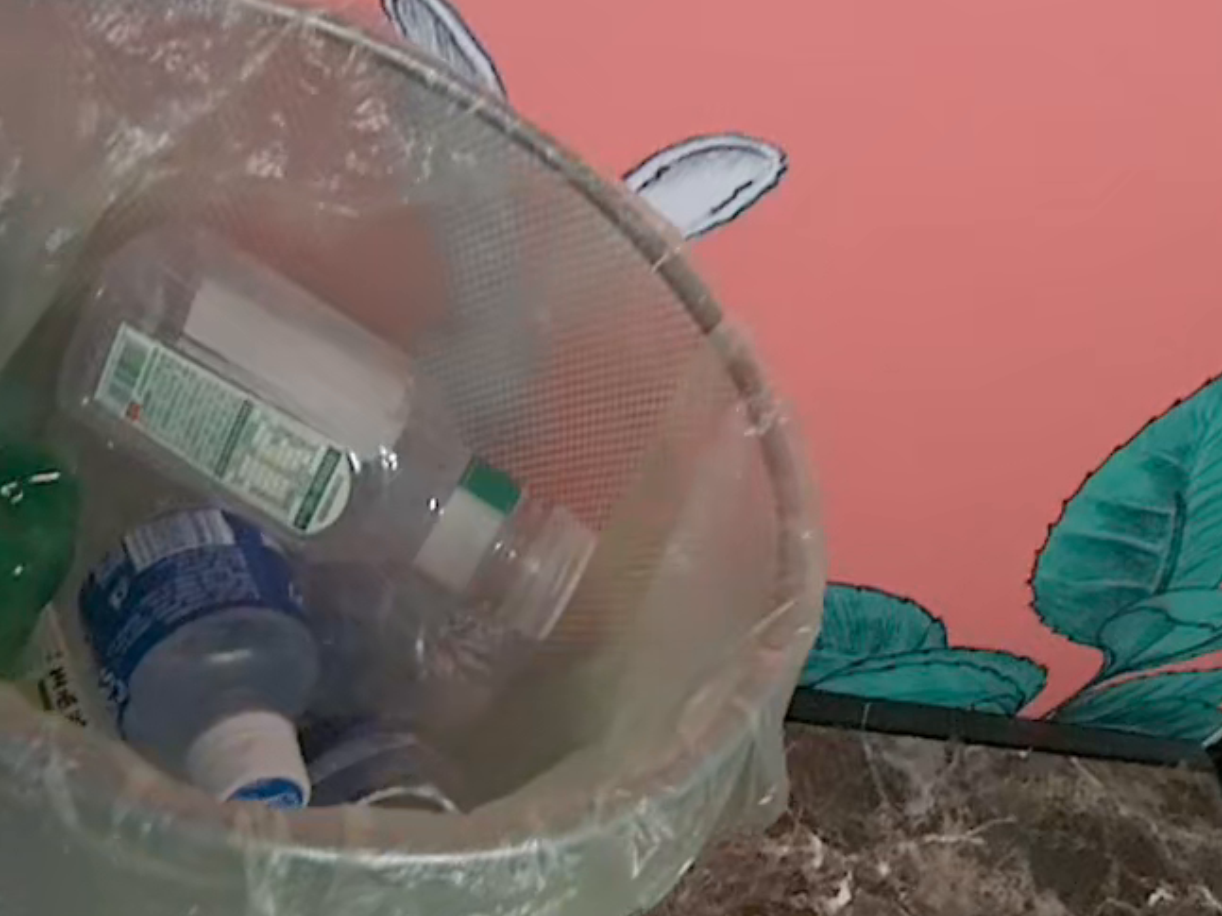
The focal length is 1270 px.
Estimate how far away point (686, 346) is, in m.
0.389
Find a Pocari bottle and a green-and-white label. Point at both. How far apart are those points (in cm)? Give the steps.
Pocari bottle: at (186, 607), depth ≈ 37.4 cm
Green-and-white label: at (272, 465), depth ≈ 38.2 cm
Gap across the image ≈ 4.6 cm
Depth gap = 38.2 − 37.4 = 0.8 cm
Total distance = √(gap across the image² + depth gap²) = √(4.6² + 0.8²) = 4.7 cm
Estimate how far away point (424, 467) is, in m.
0.399
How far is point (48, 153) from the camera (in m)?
0.341
